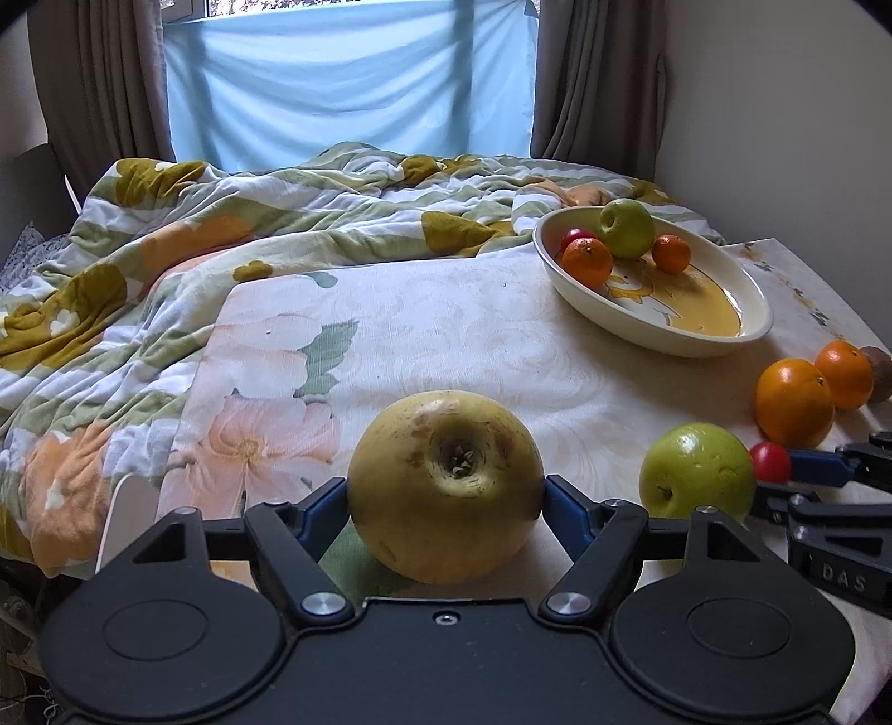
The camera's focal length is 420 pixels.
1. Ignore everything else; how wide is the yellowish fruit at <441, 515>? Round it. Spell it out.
six centimetres
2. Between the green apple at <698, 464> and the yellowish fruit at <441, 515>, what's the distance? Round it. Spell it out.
ten centimetres
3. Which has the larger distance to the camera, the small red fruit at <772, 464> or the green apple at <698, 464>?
the small red fruit
